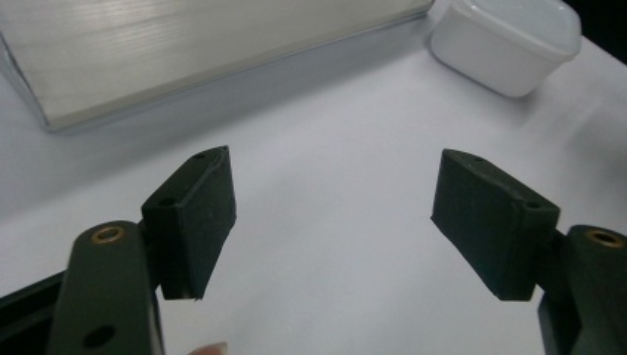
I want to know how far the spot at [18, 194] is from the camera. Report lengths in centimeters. 17.7 centimeters.
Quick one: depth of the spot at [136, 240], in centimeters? 7.2 centimeters.
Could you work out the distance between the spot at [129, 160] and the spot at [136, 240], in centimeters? 15.4 centimeters.
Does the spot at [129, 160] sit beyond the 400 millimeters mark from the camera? No.
